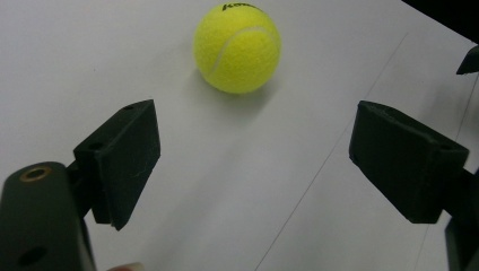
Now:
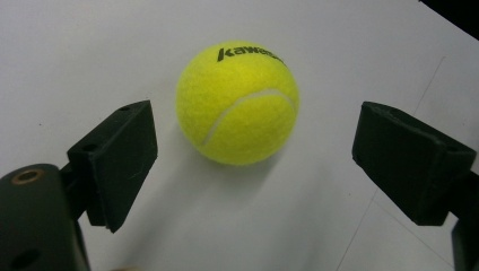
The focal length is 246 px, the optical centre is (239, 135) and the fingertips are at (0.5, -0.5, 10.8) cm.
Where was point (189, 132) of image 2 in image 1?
[203, 62]
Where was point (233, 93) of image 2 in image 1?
[233, 28]
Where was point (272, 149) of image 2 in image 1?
[262, 74]
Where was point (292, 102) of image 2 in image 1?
[274, 39]
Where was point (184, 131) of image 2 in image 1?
[200, 63]
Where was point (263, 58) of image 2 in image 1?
[253, 9]
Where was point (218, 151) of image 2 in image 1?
[223, 74]
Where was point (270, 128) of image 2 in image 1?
[259, 53]
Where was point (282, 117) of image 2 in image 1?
[267, 48]
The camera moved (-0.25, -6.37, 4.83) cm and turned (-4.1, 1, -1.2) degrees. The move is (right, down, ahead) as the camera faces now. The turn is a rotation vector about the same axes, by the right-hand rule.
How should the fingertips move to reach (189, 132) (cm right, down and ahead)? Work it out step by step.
Match in image 1: (203, 62)
Lens distortion: small
With the camera's turn undone = (203, 62) rotated by (4.1, -1, 1.2) degrees = (199, 41)
Disparity in y = 41 - 132 = -91 px
Pixels from centre = 41 - 135 = -94 px
Depth = (focal length * move down - pixels from centre * move ahead) / disparity = (246 * (-6.37) - (-94) * 4.83) / (-91) = (-1567.02 - (-454.02)) / (-91) = -1113 / (-91) = 12.2 cm
Right of the camera = (x - centre x) * depth / focal length = (189 - 239) * 12.2 / 246 = -2.5 cm
Down from the camera = (y - centre y) * depth / focal length = (132 - 135) * 12.2 / 246 = -0.1 cm
From the fingertips = (right, down, depth) - fingertips = (-2.5, -0.1, 12.2) - (0.5, -0.5, 10.8) = (-3.0, 0.4, 1.4) cm
Is that point where the fingertips would close? maybe
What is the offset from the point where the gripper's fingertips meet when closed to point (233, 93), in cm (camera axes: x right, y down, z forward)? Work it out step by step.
Match in image 1: (233, 28)
Lens distortion: small
With the camera's turn undone = (233, 28) rotated by (4.1, -1, 1.2) degrees = (231, 6)
Disparity in y = 6 - 93 = -87 px
Pixels from centre = 6 - 135 = -129 px
Depth = (focal length * move down - pixels from centre * move ahead) / disparity = (246 * (-6.37) - (-129) * 4.83) / (-87) = (-1567.02 - (-623.07)) / (-87) = -943.95 / (-87) = 10.8 cm
Right of the camera = (x - centre x) * depth / focal length = (233 - 239) * 10.8 / 246 = -0.3 cm
Down from the camera = (y - centre y) * depth / focal length = (93 - 135) * 10.8 / 246 = -1.8 cm
From the fingertips = (right, down, depth) - fingertips = (-0.3, -1.8, 10.8) - (0.5, -0.5, 10.8) = (-0.8, -1.3, 0.0) cm
Is that point where the fingertips would close? maybe
